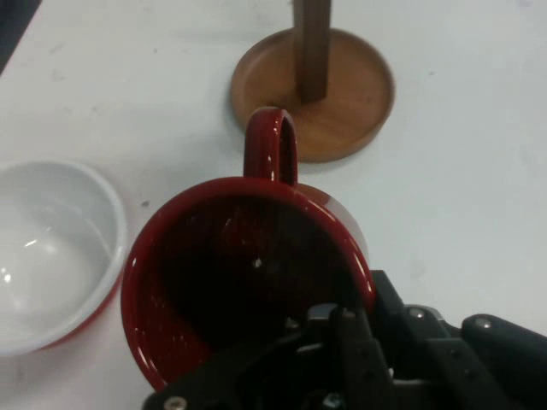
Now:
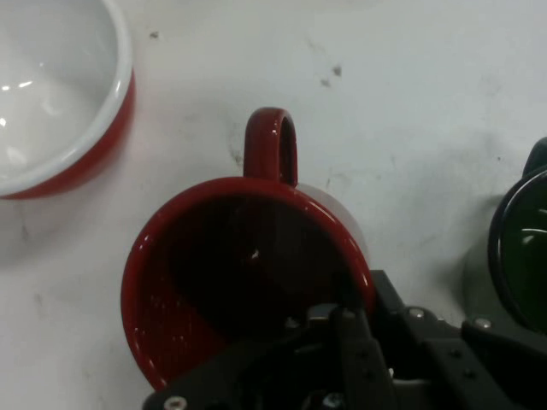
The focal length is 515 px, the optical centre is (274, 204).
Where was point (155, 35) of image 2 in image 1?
[147, 203]
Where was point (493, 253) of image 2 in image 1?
out of view
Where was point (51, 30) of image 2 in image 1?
[61, 202]
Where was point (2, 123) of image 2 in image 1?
[7, 278]
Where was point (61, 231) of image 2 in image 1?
[53, 375]
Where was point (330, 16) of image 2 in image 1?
hidden
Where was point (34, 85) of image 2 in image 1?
[38, 243]
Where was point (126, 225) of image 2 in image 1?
[109, 372]
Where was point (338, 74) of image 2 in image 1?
hidden
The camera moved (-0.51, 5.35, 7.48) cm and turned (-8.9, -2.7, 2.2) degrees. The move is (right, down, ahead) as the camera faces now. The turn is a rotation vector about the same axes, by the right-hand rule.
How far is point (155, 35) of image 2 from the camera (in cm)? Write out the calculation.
Match in image 1: (147, 203)
Lens distortion: small
Corrected for the turn = (147, 203) rotated by (8.9, 2.7, -2.2) degrees = (170, 127)
Parallax in y = 127 - 35 = 92 px
Pixels from centre = 127 - 204 = -77 px
Depth = (focal length * move down - pixels from centre * move ahead) / parallax = (515 * 5.35 - (-77) * 7.48) / 92 = (2755.25 - (-575.96)) / 92 = 3331.21 / 92 = 36.2 cm
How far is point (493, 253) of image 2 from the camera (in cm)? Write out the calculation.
Match in image 1: out of view, so can't triangulate
Estimated depth ~ 22.5 cm
